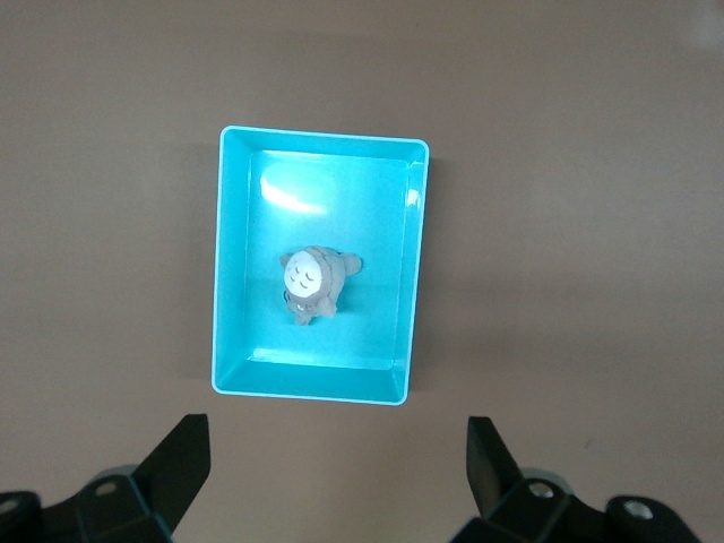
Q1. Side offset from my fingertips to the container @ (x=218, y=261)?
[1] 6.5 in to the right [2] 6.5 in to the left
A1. [2] 6.5 in to the left

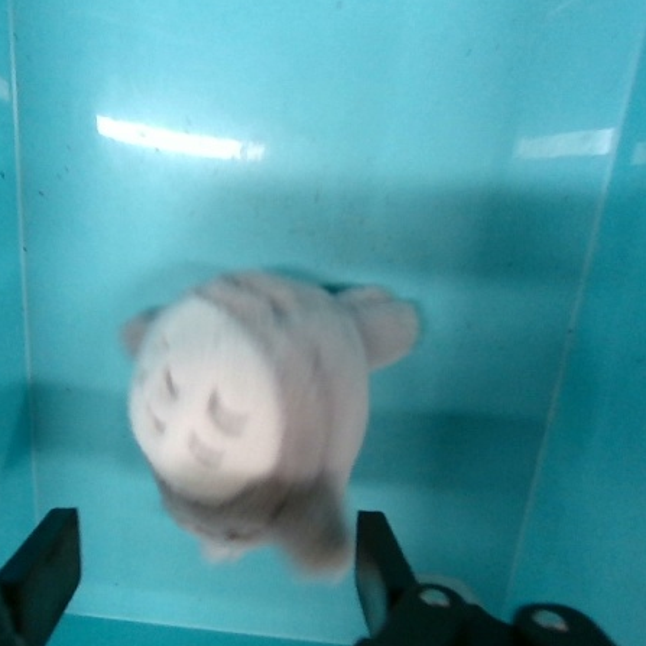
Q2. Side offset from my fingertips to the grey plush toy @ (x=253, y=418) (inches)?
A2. 0.4 in to the right

